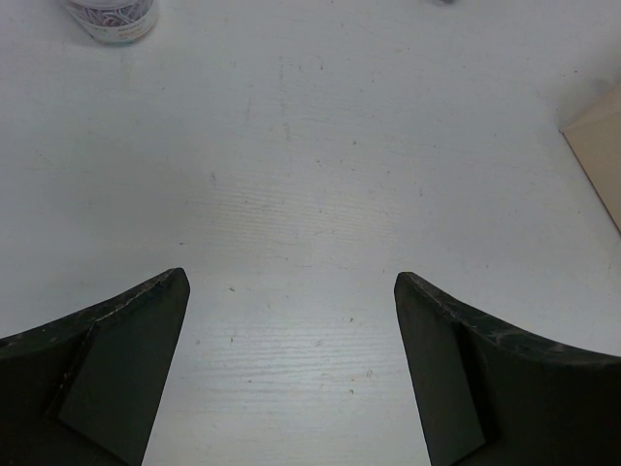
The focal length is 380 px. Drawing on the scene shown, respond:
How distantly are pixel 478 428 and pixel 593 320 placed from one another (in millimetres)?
369

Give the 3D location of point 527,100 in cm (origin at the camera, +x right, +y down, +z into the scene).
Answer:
(20.4, -12.4, 34.4)

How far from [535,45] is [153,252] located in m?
0.378

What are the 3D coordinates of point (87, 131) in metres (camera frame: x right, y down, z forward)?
(-0.142, -0.069, 0.249)

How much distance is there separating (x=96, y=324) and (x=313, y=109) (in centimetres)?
24.0

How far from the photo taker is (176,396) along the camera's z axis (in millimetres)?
260

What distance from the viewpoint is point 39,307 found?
24.0cm

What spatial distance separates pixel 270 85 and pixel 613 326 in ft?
1.278

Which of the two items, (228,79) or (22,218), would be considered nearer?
(22,218)

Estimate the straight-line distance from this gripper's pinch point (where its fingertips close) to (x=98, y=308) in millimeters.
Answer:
69

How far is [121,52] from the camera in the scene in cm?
25.6

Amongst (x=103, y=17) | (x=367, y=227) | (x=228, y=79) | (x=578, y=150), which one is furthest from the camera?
(x=578, y=150)

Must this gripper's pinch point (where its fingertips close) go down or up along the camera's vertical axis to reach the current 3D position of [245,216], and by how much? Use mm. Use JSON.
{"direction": "up", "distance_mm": 32}

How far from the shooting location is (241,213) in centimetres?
27.4

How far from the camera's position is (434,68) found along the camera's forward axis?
0.319 metres

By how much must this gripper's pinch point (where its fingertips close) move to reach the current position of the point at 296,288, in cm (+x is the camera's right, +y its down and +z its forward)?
(0.0, 2.2, 13.4)

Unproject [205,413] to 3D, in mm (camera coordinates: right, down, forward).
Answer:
(-68, 123, 264)

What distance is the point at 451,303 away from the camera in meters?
0.107

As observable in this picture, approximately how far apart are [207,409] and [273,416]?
48 millimetres

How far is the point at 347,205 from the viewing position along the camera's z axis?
0.295 meters

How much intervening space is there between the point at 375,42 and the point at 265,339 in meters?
0.248

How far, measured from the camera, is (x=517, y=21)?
0.343 m

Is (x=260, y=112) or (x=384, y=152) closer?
(x=260, y=112)

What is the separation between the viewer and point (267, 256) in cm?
27.8

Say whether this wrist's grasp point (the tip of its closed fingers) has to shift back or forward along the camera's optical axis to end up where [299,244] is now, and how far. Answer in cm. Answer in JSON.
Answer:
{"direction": "forward", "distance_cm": 13.5}

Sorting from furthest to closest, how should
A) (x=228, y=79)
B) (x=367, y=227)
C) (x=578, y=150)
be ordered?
1. (x=578, y=150)
2. (x=367, y=227)
3. (x=228, y=79)
